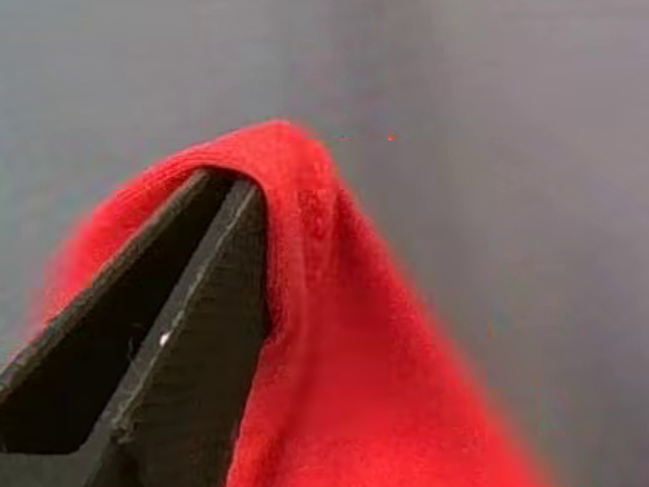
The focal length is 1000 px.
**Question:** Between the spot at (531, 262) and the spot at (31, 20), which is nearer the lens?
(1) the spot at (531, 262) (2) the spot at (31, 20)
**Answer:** (1)

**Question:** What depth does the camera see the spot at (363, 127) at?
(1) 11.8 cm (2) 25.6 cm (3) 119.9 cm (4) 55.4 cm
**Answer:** (2)

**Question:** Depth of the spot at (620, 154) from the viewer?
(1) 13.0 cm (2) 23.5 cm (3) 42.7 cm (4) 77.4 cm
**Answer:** (2)

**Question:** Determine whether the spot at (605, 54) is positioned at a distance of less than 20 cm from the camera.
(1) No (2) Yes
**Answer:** (1)

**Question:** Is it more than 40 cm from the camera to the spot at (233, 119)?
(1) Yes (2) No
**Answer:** (2)

